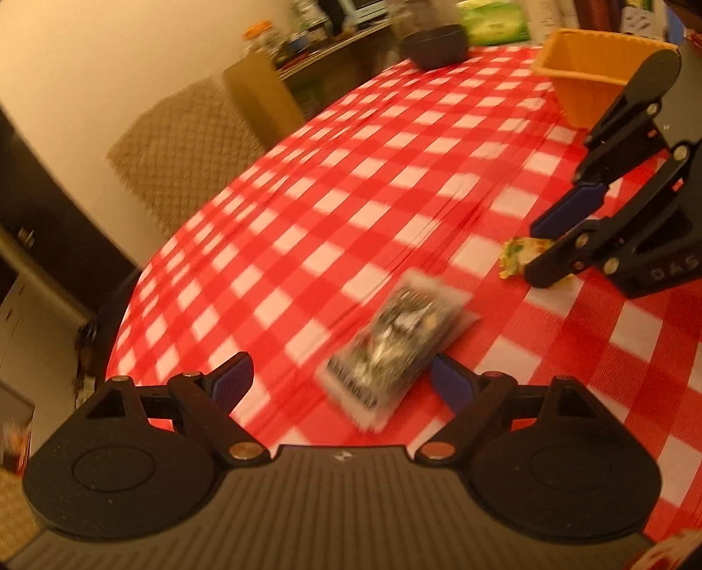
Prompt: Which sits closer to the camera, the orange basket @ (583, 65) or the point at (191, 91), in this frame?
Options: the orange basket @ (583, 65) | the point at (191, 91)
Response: the orange basket @ (583, 65)

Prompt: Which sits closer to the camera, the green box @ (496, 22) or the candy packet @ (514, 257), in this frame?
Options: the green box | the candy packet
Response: the candy packet

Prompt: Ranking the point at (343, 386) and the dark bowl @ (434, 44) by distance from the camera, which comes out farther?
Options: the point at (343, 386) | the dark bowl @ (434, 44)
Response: the dark bowl @ (434, 44)

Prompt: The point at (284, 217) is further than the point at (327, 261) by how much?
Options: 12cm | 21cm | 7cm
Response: 7cm

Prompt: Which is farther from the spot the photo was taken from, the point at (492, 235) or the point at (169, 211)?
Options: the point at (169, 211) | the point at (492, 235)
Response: the point at (169, 211)

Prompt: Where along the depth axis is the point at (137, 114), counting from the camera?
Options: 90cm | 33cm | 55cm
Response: 90cm

